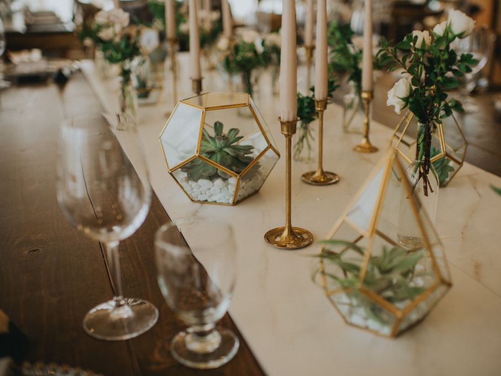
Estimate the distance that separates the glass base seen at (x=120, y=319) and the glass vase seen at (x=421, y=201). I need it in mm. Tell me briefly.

Roughly 330 millimetres.

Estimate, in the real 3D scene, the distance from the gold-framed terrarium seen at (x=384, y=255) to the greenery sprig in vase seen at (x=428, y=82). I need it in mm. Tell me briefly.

Somewhere around 243 millimetres.

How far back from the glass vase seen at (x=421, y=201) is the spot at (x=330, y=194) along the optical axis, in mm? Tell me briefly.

Looks like 225 millimetres.

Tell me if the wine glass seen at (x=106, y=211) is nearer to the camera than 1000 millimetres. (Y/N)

Y.

